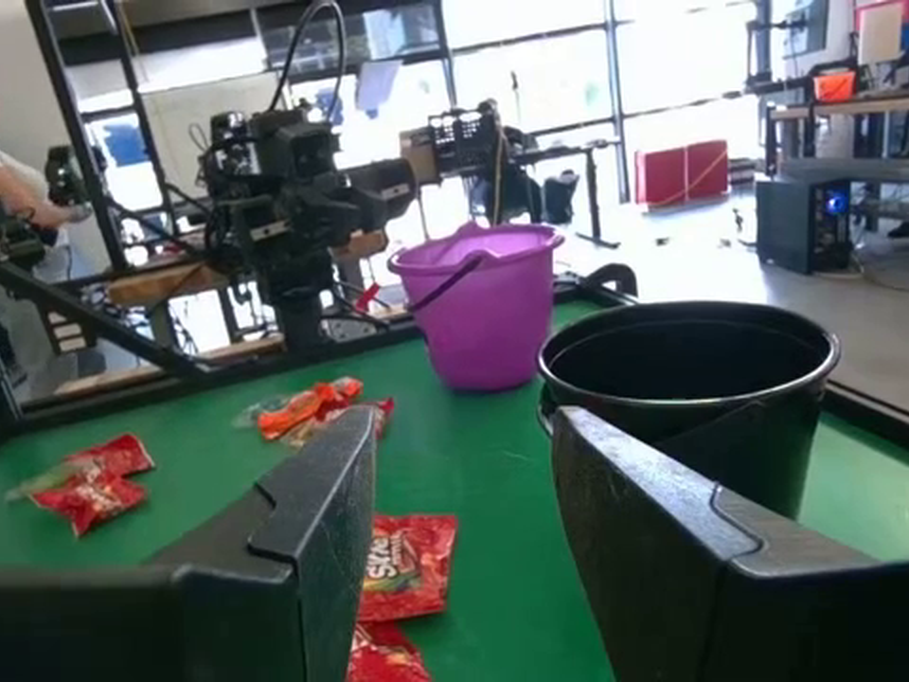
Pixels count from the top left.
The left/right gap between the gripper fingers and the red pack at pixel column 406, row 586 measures 2 centimetres to the left.
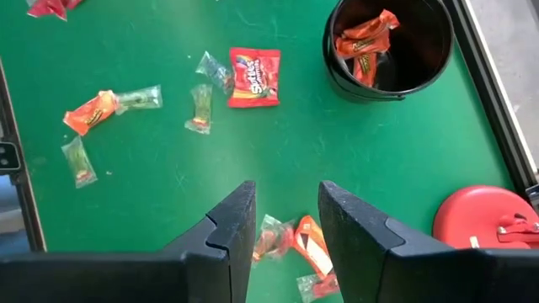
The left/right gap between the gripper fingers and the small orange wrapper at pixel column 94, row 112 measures 28 centimetres to the left.
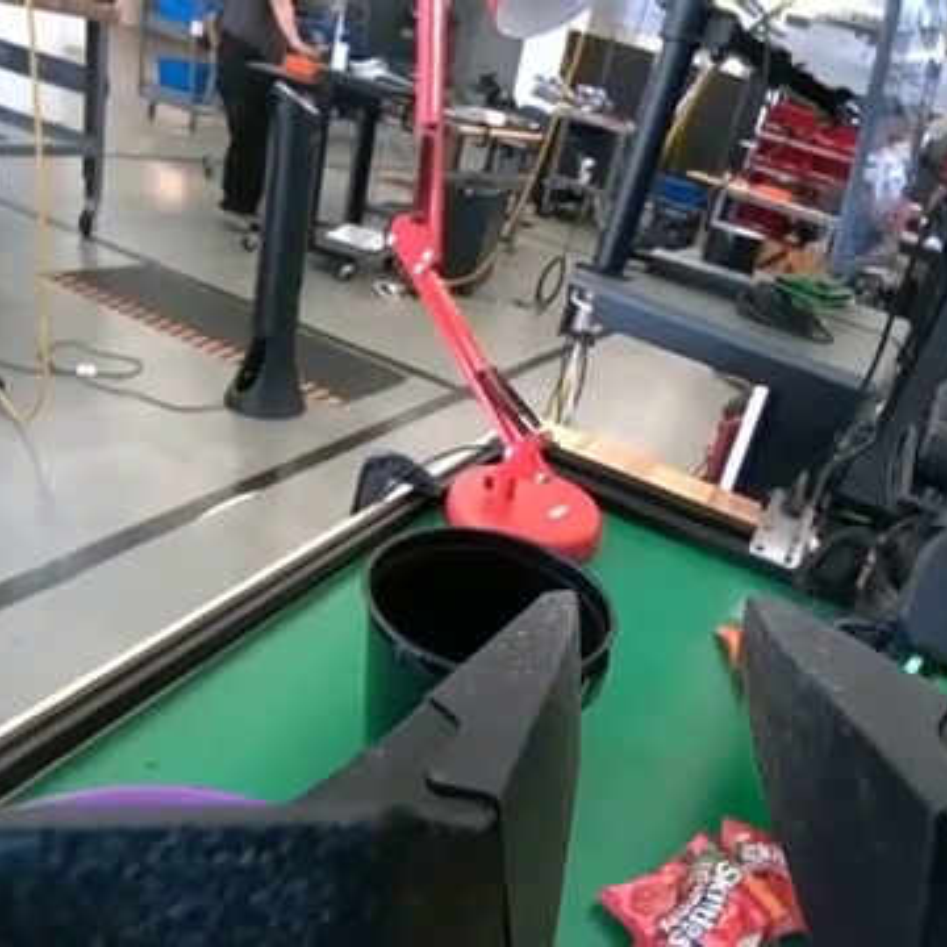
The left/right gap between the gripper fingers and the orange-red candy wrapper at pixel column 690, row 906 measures 4 centimetres to the right.
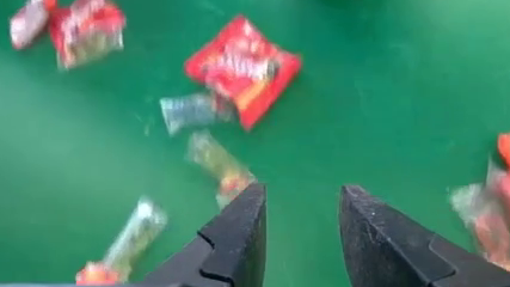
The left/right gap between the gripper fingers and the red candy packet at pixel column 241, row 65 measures 4 centimetres to the left.
